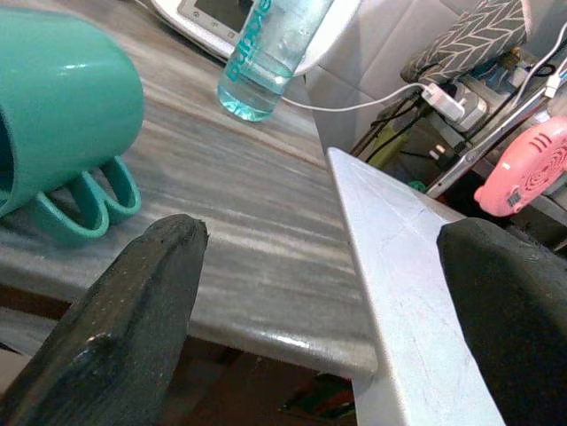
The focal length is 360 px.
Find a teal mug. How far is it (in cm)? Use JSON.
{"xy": [72, 95], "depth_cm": 14.5}
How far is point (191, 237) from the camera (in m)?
0.09
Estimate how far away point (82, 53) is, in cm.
15.8
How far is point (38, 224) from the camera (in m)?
0.16
